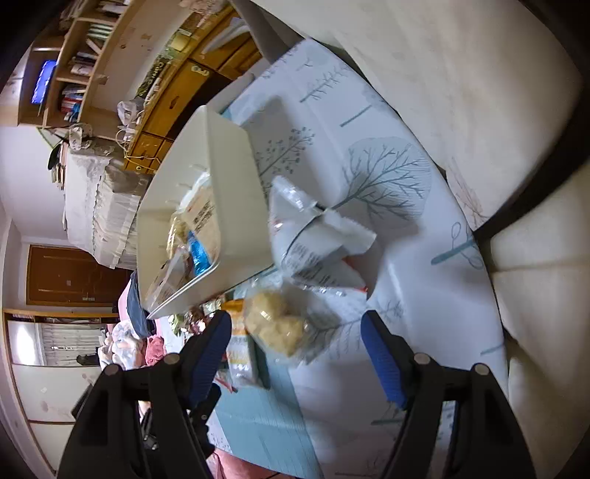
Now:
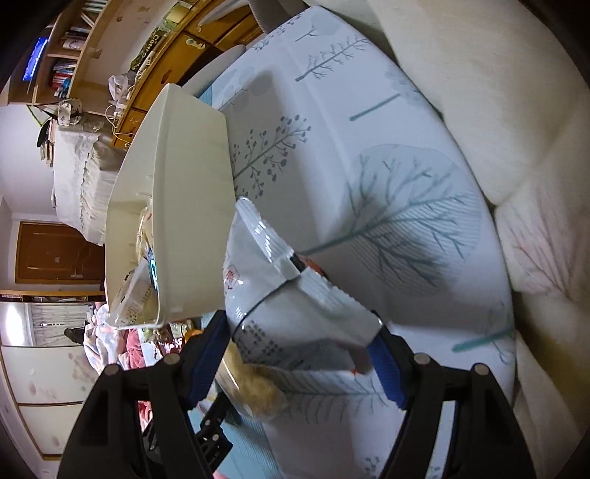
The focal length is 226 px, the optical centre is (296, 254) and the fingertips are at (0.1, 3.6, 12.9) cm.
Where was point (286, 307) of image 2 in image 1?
[317, 232]
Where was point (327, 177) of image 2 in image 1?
[329, 165]
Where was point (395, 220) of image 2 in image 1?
[375, 184]
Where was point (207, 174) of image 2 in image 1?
[241, 171]
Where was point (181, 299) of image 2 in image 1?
[234, 246]
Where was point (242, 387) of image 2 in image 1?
[275, 327]
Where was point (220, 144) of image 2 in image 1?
[246, 152]
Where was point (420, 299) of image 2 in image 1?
[399, 230]
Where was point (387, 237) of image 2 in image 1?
[371, 195]
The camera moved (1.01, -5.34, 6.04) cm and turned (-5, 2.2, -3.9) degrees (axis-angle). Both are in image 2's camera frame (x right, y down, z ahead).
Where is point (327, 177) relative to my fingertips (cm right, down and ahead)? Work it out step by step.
Match in image 1: (329, 165)
Lens distortion: too large to triangulate
Depth ≈ 14.6 cm
Right of the camera ≈ 2.1 cm
Down from the camera ≈ -5.2 cm
Offset = (right, down, depth) − fingertips = (2.1, -5.2, 14.6) − (0.1, 3.6, 12.9) = (2.0, -8.8, 1.7) cm
Between the fingers? no
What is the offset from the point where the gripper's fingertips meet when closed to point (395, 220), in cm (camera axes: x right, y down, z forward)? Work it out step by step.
Match in image 1: (375, 184)
Lens distortion: too large to triangulate
Depth ≈ 11.9 cm
Right of the camera ≈ 5.6 cm
Down from the camera ≈ -1.9 cm
Offset = (right, down, depth) − fingertips = (5.6, -1.9, 11.9) − (0.1, 3.6, 12.9) = (5.5, -5.5, -1.0) cm
Between the fingers? no
